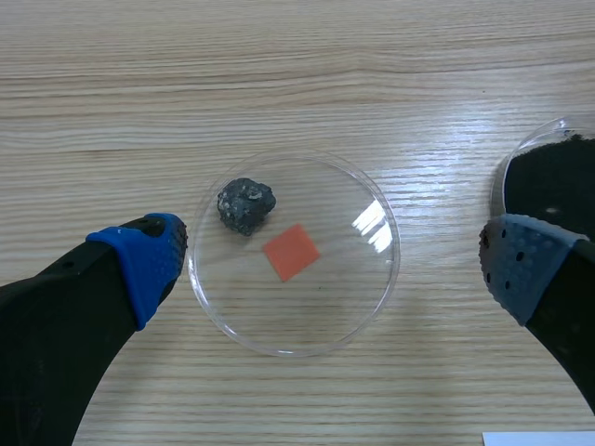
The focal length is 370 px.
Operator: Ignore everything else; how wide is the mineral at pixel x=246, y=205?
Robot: I'd put it at 2.3 centimeters.
